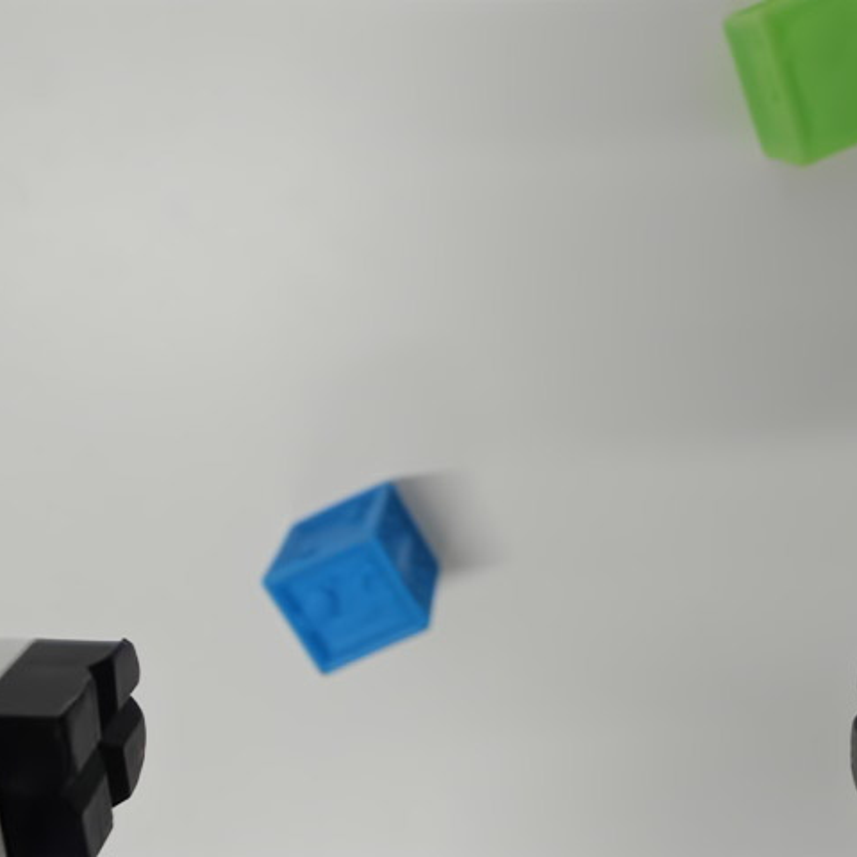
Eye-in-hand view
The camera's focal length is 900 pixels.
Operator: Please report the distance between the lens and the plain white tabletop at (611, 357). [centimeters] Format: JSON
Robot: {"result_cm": 40.0}
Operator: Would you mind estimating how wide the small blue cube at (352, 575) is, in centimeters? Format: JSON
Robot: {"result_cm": 7.4}
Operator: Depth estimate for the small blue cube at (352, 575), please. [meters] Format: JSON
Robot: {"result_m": 0.385}
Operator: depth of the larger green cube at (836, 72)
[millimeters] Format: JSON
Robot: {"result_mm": 309}
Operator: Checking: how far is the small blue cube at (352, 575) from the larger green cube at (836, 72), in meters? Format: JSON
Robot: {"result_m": 0.267}
